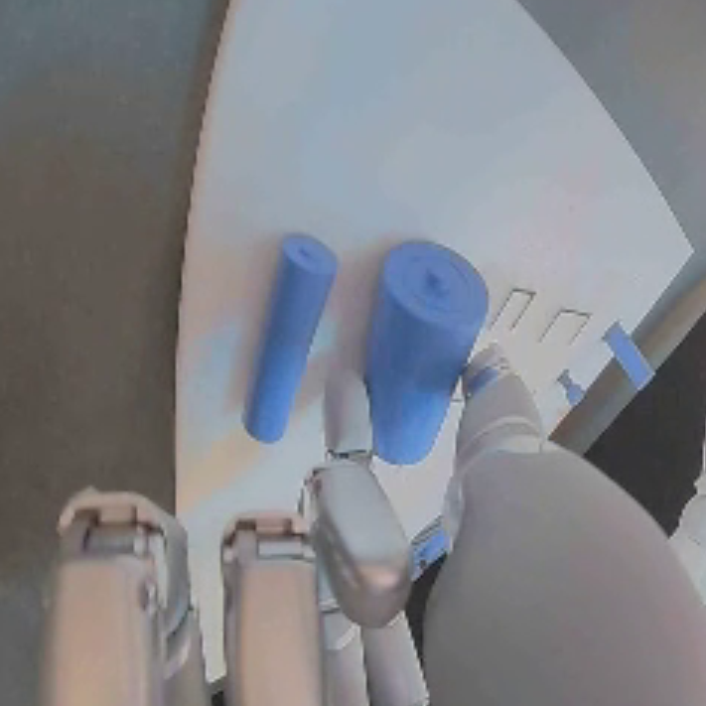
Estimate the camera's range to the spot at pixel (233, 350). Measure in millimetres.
115

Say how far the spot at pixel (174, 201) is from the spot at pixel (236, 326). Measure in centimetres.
3.3

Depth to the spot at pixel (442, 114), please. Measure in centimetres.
10.3

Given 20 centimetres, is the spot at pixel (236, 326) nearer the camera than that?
Yes.

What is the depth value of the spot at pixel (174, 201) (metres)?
0.088

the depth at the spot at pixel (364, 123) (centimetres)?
9.5

